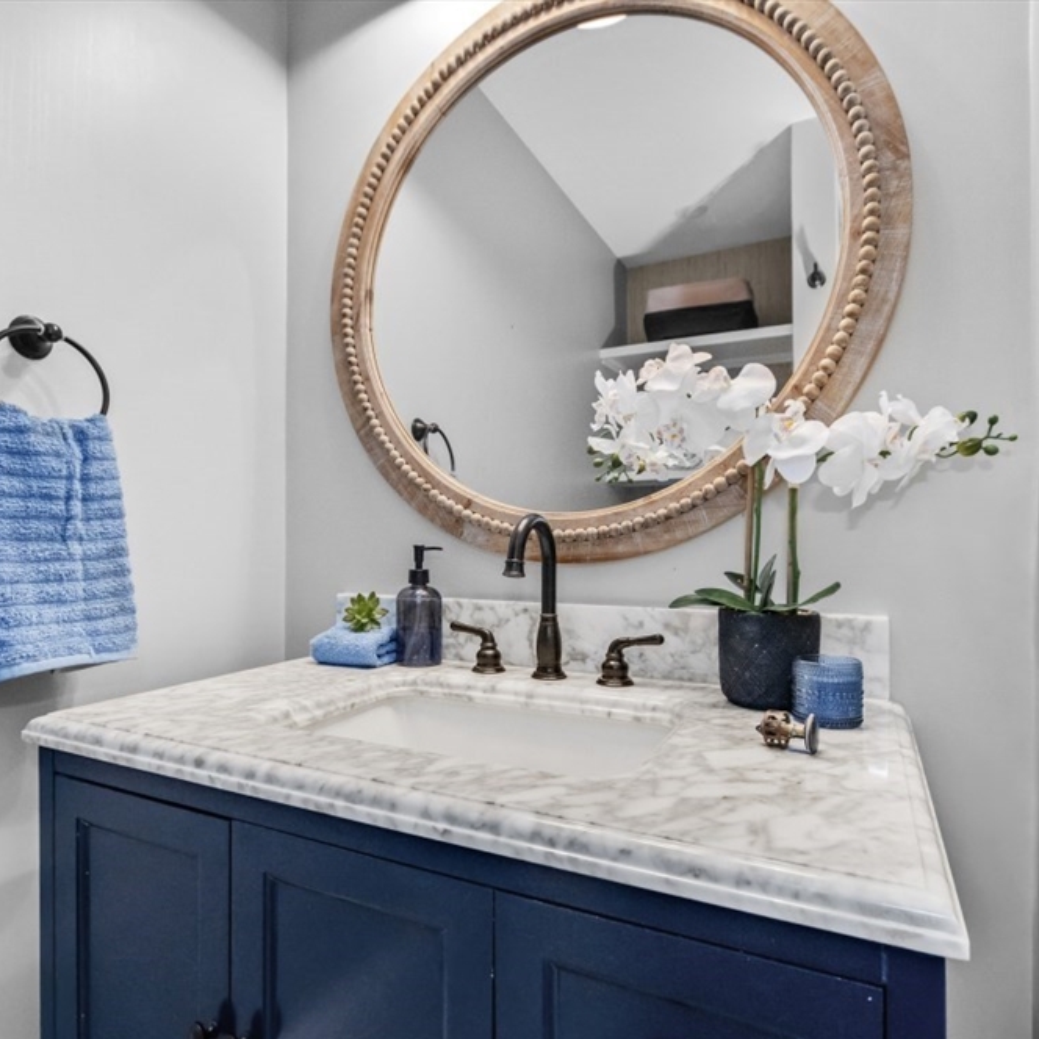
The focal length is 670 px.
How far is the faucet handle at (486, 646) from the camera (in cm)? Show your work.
Opposite edges: (450, 623), (504, 671)
Actual size ≈ 11.4 cm
Apparent size = √((504 − 450)² + (671 − 623)²) = 72 px
Distance from the camera = focal length × actual size / apparent size = 670 × 11.4 / 72 = 106.1 cm
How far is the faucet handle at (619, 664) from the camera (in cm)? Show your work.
Opposite edges: (652, 633), (611, 687)
Actual size ≈ 9.5 cm
Apparent size = √((652 − 611)² + (687 − 633)²) = 68 px
Distance from the camera = focal length × actual size / apparent size = 670 × 9.5 / 68 = 93.6 cm
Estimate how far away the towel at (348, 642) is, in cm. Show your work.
Opposite edges: (310, 642), (397, 648)
Actual size ≈ 15.0 cm
Apparent size = √((397 − 310)² + (648 − 642)²) = 87 px
Distance from the camera = focal length × actual size / apparent size = 670 × 15.0 / 87 = 115.5 cm
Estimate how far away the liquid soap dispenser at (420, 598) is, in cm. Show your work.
Opposite edges: (420, 544), (419, 667)
Actual size ≈ 20.3 cm
Apparent size = √((420 − 419)² + (667 − 544)²) = 123 px
Distance from the camera = focal length × actual size / apparent size = 670 × 20.3 / 123 = 110.6 cm
